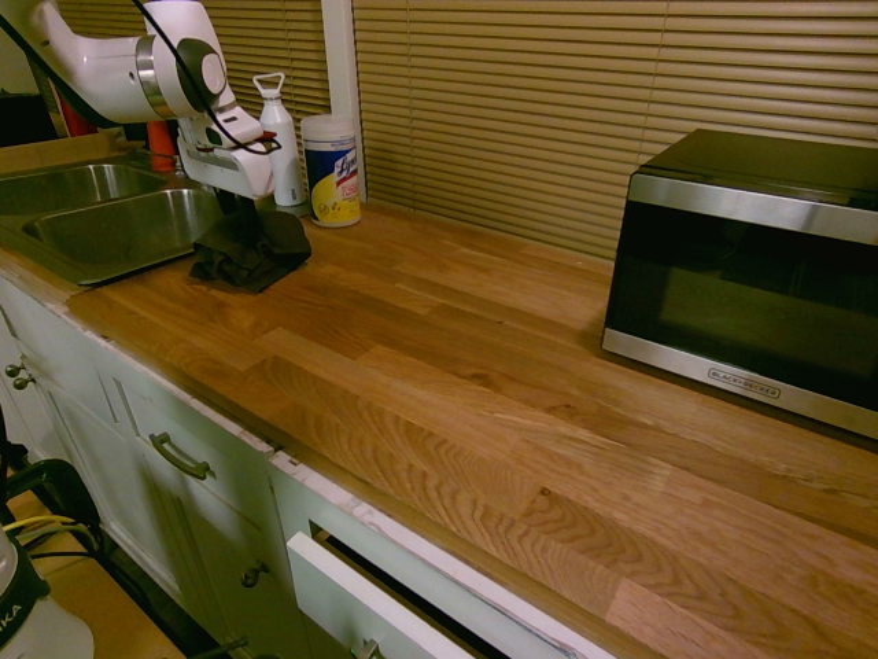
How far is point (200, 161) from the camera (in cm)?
83.8
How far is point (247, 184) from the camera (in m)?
0.775
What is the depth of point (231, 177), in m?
0.802
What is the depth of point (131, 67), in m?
0.634
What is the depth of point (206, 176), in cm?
85.0
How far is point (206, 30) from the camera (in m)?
0.714
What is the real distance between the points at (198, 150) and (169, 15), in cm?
17.9
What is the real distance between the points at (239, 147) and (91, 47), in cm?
19.3
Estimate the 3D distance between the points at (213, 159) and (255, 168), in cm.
9.5
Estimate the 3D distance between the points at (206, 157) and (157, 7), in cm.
20.4
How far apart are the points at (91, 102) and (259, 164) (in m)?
0.206
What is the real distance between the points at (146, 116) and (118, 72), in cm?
5.5
